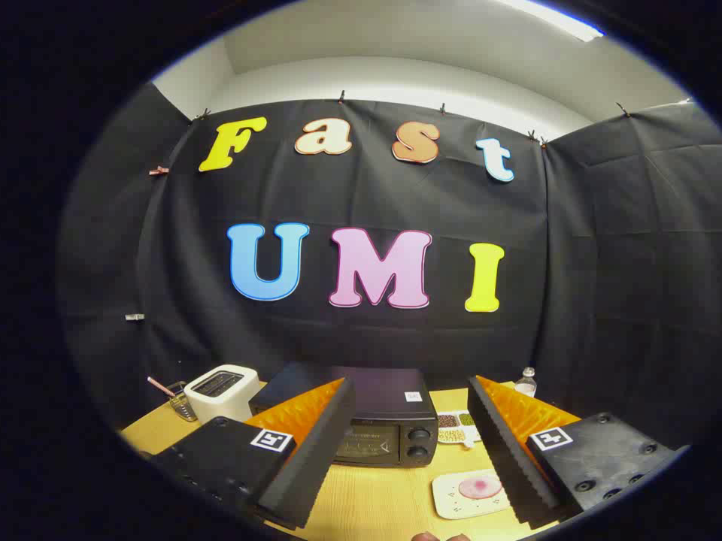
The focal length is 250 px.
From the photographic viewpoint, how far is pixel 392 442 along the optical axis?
314 millimetres

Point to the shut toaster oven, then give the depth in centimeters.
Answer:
(374,424), 31.5 centimeters

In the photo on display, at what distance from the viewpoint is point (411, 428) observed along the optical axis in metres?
0.309

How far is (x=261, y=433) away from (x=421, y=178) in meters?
1.030

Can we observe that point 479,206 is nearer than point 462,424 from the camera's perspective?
No

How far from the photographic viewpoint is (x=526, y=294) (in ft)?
2.997

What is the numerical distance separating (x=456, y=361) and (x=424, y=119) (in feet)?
4.173

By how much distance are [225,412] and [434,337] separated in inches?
30.08

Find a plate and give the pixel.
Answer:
(470,494)

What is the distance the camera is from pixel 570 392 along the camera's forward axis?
652 millimetres

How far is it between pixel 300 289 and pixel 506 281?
2.722 feet

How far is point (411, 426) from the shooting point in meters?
0.309

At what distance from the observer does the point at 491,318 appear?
0.894 metres

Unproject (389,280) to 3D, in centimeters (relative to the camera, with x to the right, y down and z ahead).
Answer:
(10.0, 4.2, 88.1)

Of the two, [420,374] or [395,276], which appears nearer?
[420,374]

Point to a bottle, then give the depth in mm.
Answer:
(525, 382), 453 mm

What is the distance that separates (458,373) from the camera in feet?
2.823

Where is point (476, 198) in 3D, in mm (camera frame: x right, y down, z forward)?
(483, -366, 940)

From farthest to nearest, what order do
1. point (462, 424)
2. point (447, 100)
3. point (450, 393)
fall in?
point (447, 100) > point (450, 393) > point (462, 424)

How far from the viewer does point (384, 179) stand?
0.902m
